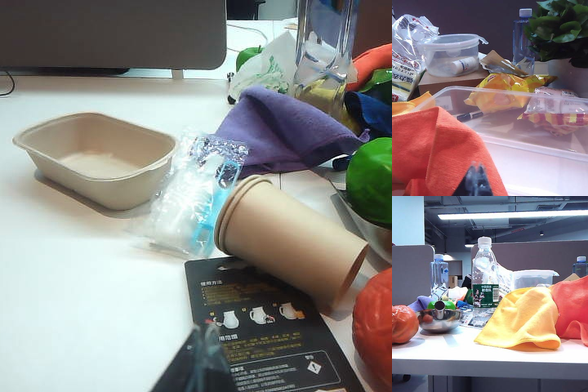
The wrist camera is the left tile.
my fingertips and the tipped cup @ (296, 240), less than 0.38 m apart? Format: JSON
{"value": true}
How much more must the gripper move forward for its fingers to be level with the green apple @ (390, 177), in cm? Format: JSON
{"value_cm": 22.5}
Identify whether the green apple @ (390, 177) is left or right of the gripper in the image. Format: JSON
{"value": "right"}
